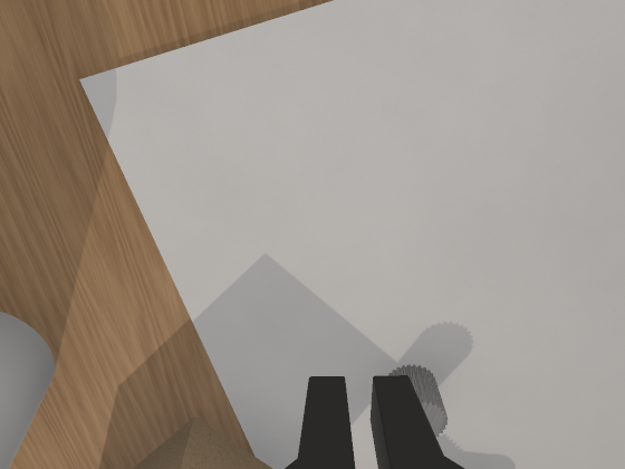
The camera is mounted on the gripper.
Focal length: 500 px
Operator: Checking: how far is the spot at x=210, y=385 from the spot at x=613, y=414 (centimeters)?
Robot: 19.4
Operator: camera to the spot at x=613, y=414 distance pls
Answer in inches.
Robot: 9.5
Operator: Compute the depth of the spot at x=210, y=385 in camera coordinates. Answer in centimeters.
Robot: 23.7
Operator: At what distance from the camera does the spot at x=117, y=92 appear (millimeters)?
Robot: 174
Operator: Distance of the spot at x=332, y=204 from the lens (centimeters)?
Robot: 19.3
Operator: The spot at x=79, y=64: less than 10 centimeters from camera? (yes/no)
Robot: no
